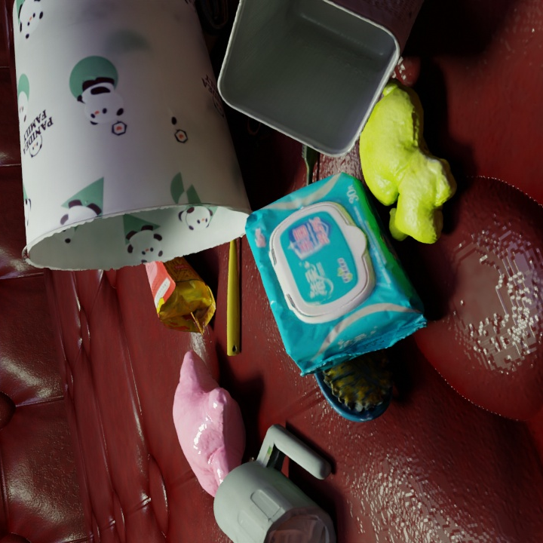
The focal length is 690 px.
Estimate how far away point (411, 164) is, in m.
0.44
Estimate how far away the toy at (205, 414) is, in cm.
84.1
